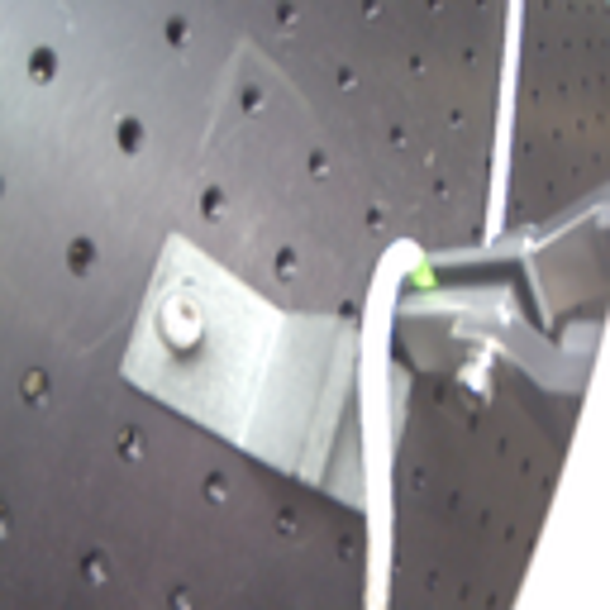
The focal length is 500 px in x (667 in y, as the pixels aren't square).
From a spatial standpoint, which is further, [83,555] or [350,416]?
[350,416]

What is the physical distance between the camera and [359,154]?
0.150 meters

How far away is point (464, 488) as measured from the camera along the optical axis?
0.185 m

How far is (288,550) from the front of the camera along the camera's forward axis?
13.6cm

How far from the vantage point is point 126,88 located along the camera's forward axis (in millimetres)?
109

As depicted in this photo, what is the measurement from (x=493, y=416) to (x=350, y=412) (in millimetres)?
92

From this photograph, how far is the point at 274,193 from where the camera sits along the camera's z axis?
0.133 meters

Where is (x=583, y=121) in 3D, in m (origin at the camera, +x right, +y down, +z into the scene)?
(0.160, -0.082, 0.255)

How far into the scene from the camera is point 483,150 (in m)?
0.189

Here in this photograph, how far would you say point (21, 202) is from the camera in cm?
9.5

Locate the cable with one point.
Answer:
(378, 436)

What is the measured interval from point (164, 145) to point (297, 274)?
0.147ft

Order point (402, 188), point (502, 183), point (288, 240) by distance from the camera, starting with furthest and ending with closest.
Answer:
point (502, 183) > point (402, 188) > point (288, 240)

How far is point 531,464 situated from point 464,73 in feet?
0.448

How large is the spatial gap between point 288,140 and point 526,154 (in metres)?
0.133

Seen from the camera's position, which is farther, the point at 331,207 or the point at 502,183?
the point at 502,183

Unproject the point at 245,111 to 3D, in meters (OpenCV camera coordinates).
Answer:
(-0.018, -0.041, 0.135)

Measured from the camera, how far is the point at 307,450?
4.16 inches
